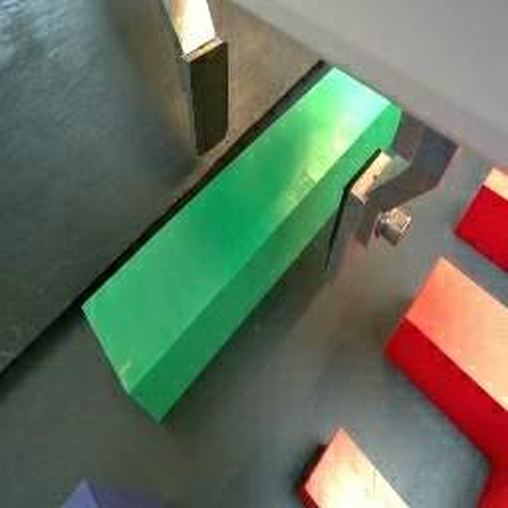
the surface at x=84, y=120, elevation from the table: 46 mm.
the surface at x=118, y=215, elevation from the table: 18 mm.
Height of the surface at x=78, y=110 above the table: 49 mm.
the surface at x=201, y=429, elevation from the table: 0 mm.
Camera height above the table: 146 mm.
